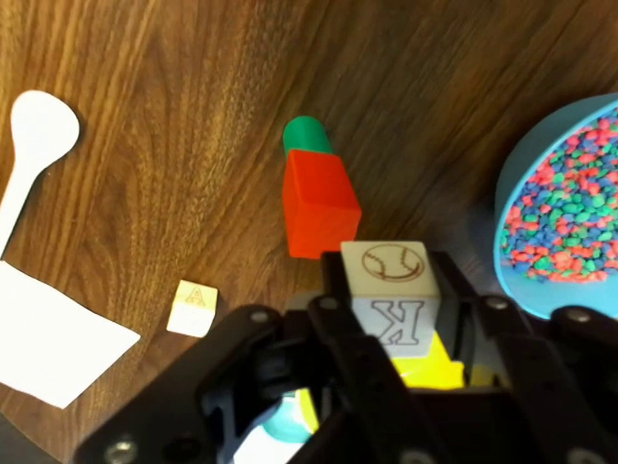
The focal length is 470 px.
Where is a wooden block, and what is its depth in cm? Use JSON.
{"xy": [195, 297], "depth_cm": 37.6}
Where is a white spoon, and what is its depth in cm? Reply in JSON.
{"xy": [44, 118], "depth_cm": 28.7}
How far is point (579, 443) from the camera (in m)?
0.072
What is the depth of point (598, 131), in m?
0.287
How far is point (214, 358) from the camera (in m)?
0.102
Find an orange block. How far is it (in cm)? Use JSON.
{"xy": [321, 207], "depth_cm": 20.8}
